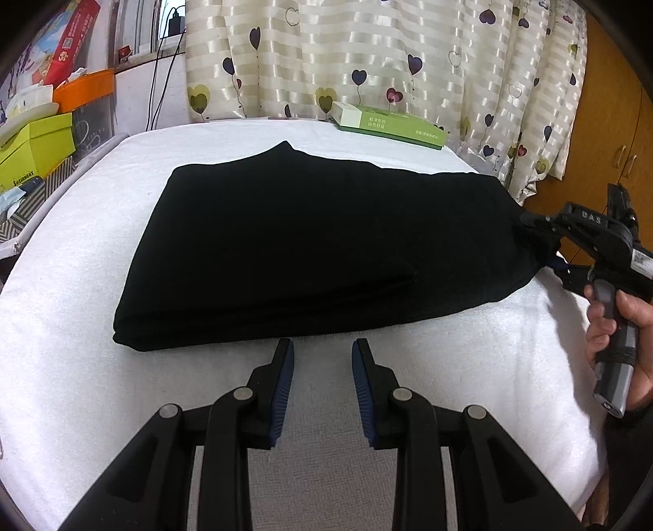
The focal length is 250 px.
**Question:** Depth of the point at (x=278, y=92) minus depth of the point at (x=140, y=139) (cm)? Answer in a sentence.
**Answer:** The distance from the camera to the point at (x=278, y=92) minus the distance to the point at (x=140, y=139) comes out to 9.9 cm.

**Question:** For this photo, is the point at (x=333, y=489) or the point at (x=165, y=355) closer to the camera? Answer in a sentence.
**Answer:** Weighing the point at (x=333, y=489) against the point at (x=165, y=355) for camera distance, the nearer is the point at (x=333, y=489).

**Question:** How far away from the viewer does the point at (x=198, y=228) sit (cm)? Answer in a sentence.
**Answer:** The z-distance from the camera to the point at (x=198, y=228) is 14.8 cm.

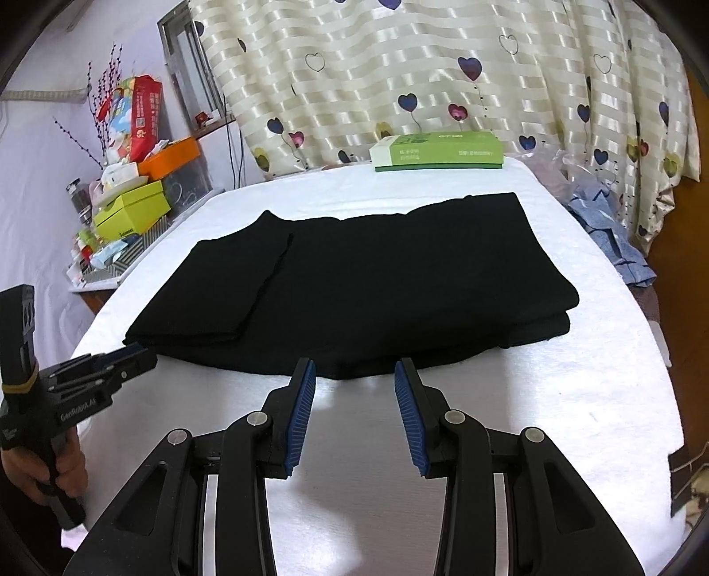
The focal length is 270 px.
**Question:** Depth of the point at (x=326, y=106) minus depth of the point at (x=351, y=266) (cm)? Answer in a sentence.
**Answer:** The distance from the camera to the point at (x=326, y=106) minus the distance to the point at (x=351, y=266) comes out to 26.7 cm.

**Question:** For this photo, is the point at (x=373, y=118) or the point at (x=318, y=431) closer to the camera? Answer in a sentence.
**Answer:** Weighing the point at (x=373, y=118) against the point at (x=318, y=431) for camera distance, the nearer is the point at (x=318, y=431).

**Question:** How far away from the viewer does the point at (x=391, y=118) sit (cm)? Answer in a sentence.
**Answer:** The z-distance from the camera to the point at (x=391, y=118) is 51.4 cm.

